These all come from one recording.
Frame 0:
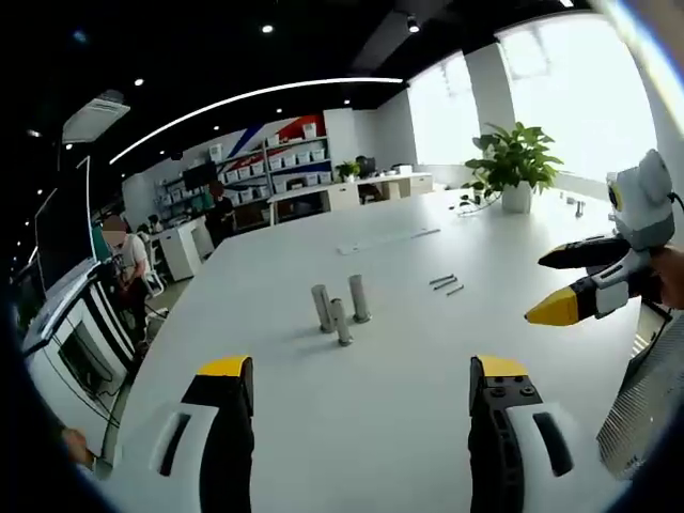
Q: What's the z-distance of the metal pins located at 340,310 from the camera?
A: 25.6 centimeters
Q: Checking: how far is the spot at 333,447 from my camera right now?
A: 14.4 centimeters
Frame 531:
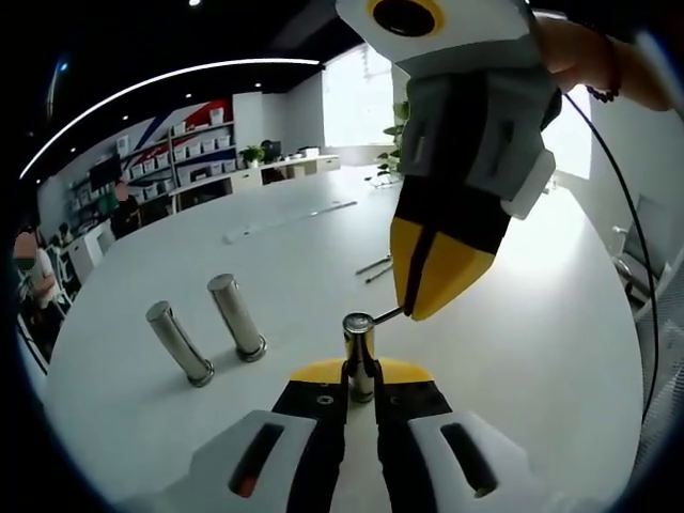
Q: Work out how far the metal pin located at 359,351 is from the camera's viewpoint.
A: 9.7 centimeters
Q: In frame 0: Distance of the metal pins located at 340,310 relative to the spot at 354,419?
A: 12.4 centimeters
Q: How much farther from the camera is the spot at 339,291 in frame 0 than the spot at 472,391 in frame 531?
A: 28.0 centimeters
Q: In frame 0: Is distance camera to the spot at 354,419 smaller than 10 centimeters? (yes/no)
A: no
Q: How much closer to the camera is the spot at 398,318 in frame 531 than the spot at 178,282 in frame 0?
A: 245.2 centimeters
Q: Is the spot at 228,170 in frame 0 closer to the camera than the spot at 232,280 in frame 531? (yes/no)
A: no
